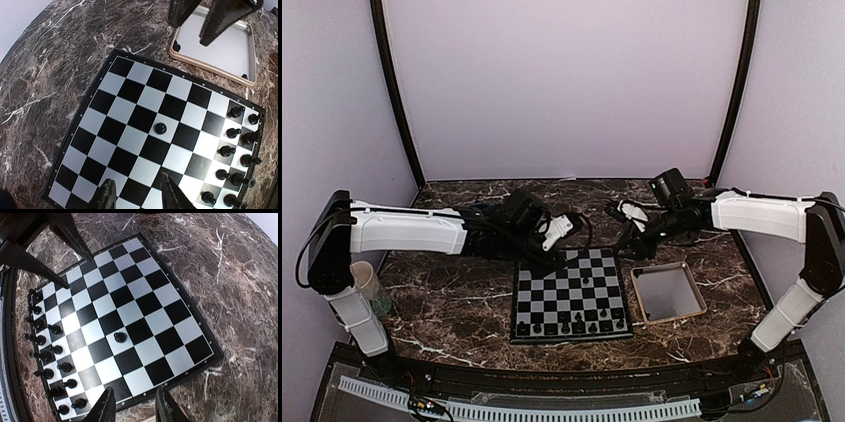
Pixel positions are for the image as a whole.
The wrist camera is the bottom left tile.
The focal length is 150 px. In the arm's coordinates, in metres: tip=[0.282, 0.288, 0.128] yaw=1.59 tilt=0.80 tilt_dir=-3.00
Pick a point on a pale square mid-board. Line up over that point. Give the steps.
Pale square mid-board: at (126, 345)
Going straight down, the gripper lands at: (145, 381)
Offset right in the image ≈ -0.026 m
Offset up in the image ≈ 0.052 m
Image right, in the arm's axes = (cos(yaw), sin(yaw)) = (cos(1.59), sin(1.59)) = (-0.019, 1.000)
Image up, in the arm's axes = (-sin(yaw), cos(yaw)) = (-1.000, -0.019)
Move = offset right · image right + offset up · image up = -0.026 · (-0.019, 1.000) + 0.052 · (-1.000, -0.019) = (-0.052, -0.027) m
Goal = tip + move = (0.282, 0.288) + (-0.052, -0.027) = (0.230, 0.261) m
Length of the move = √((-0.052)² + (-0.027)²) = 0.059 m
Lined up before moving (within 0.02 m)? 0.059 ≥ 0.02, so no
